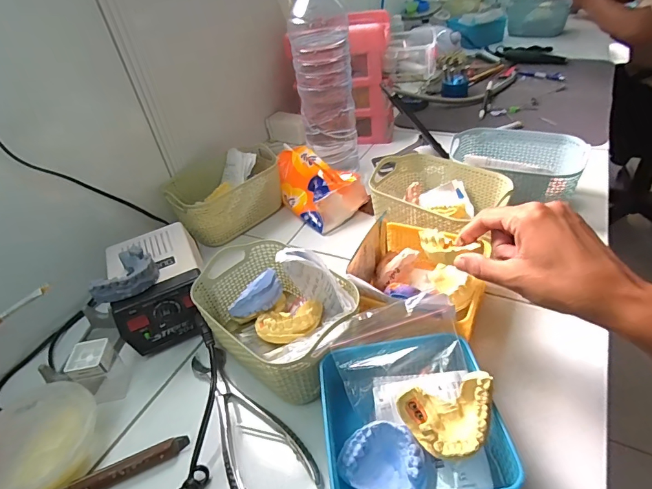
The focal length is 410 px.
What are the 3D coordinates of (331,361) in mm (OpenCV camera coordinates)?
(5, 103, 356)

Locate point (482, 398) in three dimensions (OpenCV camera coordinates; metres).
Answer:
(0.115, 0.114, 0.298)

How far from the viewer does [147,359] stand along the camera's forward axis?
465mm

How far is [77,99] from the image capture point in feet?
2.755

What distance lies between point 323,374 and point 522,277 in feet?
0.589

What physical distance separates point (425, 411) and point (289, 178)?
43.1 cm

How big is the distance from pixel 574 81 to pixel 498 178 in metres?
0.573

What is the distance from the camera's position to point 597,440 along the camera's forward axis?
1.104 ft

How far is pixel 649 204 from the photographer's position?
1530 millimetres

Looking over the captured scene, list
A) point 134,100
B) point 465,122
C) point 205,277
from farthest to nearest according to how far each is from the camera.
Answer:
point 134,100, point 465,122, point 205,277

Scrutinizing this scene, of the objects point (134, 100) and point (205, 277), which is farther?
point (134, 100)

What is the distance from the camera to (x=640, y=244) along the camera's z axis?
1.557 meters

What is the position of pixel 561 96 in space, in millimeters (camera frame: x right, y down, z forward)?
(499, -315, 860)

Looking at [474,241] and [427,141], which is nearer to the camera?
[474,241]

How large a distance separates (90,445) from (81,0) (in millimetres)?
830

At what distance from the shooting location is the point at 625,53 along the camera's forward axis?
1.345 meters

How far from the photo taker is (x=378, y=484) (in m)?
0.320

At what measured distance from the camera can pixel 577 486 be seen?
31.3 cm

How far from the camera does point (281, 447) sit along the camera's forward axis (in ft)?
1.197

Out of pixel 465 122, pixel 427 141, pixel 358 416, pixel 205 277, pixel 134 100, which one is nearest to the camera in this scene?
pixel 358 416

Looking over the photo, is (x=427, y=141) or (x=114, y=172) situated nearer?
(x=427, y=141)

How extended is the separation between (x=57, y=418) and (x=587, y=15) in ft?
5.359

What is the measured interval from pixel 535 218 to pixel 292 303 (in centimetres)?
27.9
